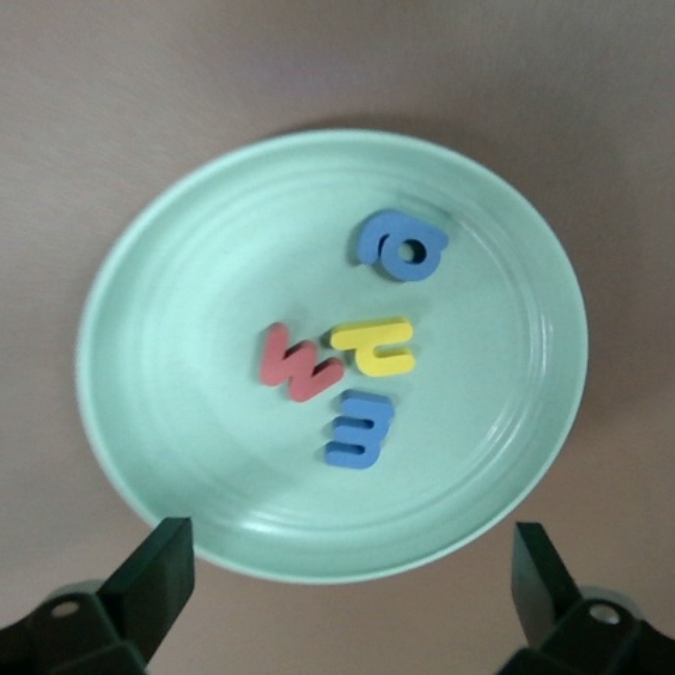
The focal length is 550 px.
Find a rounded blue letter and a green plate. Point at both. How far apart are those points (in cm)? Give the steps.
Rounded blue letter: pixel (401, 243), depth ≈ 21.4 cm
Green plate: pixel (176, 352), depth ≈ 21.8 cm
Offset across the image ≈ 10.0 cm
Depth offset = 21.8 − 21.4 = 0.4 cm
Total distance = √(offset across the image² + depth offset²) = √(10.0² + 0.4²) = 10.0 cm
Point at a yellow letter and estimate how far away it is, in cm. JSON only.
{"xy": [374, 349], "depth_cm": 23.0}
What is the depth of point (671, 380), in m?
0.271
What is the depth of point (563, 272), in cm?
21.1
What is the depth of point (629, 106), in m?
0.213
